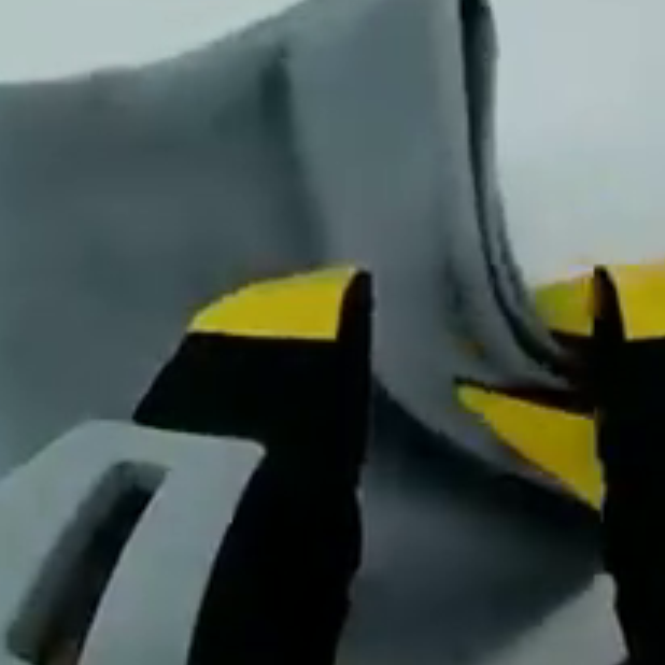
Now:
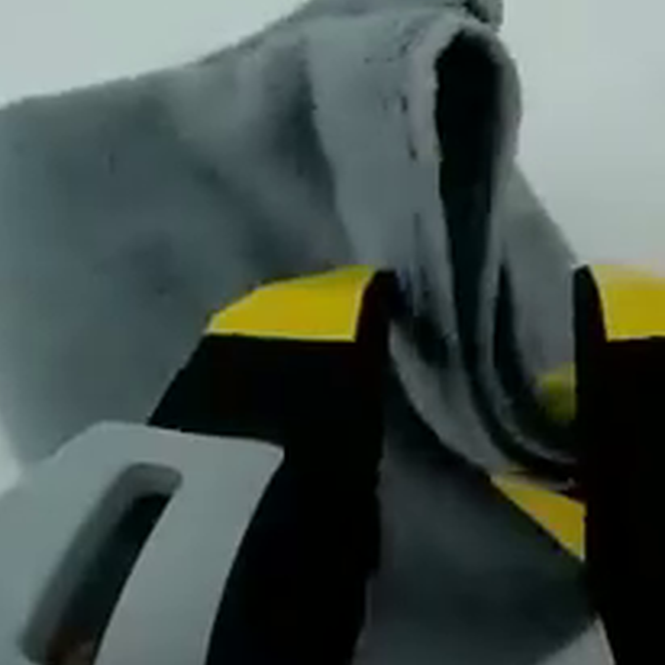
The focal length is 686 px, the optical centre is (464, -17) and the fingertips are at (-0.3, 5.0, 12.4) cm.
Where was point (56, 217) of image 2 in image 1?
[13, 212]
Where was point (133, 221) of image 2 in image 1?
[93, 218]
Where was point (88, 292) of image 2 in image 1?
[44, 290]
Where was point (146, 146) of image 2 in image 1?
[109, 144]
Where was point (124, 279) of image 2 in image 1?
[82, 278]
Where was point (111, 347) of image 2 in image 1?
[67, 347]
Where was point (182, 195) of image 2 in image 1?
[146, 194]
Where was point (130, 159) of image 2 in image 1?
[92, 155]
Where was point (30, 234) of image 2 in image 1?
out of view
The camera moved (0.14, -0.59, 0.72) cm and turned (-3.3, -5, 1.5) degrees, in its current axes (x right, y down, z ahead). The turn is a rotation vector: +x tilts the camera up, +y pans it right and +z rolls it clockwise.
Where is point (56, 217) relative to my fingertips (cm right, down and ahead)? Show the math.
In image 1: (13, 212)
Lens distortion: too large to triangulate
Estimated depth ≈ 14.4 cm
Right of the camera ≈ -10.4 cm
Down from the camera ≈ 6.0 cm
Offset = (right, down, depth) - fingertips = (-10.4, 6.0, 14.4) - (-0.3, 5.0, 12.4) = (-10.1, 1.0, 2.0) cm
Between the fingers? no
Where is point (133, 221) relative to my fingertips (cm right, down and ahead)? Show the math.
In image 1: (93, 218)
Lens distortion: too large to triangulate
Estimated depth ≈ 14.5 cm
Right of the camera ≈ -8.0 cm
Down from the camera ≈ 5.8 cm
Offset = (right, down, depth) - fingertips = (-8.0, 5.8, 14.5) - (-0.3, 5.0, 12.4) = (-7.7, 0.8, 2.1) cm
Between the fingers? no
